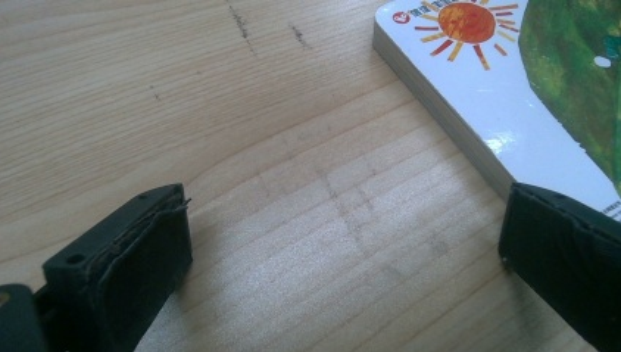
Input: how far away is the spot at pixel <205, 97> from the camera in this shot
No need to be exact.
Output: approx. 0.12 m
Input: depth of the spot at pixel <531, 195>
No need to be exact.
Output: approx. 0.07 m
Input: Which one is less deep in the scene, the spot at pixel <100, 13> or the spot at pixel <11, 229>?
Output: the spot at pixel <11, 229>
Input: Which object lies further away from the lens, the spot at pixel <604, 295> or the spot at pixel <421, 277>?
Output: the spot at pixel <421, 277>
Input: Find the distance between the spot at pixel <330, 234> and the camera. No need to be exact.
Output: approx. 0.10 m
Input: How far is the spot at pixel <330, 234> from the spot at pixel <604, 295>? No need to be exact.
Output: approx. 0.06 m
Input: So how far is the spot at pixel <205, 97> from the spot at pixel <421, 277>? No need to be exact.
Output: approx. 0.10 m
Input: In the actual world, the spot at pixel <100, 13> is how far from the spot at pixel <531, 195>? No need to be exact.
Output: approx. 0.18 m
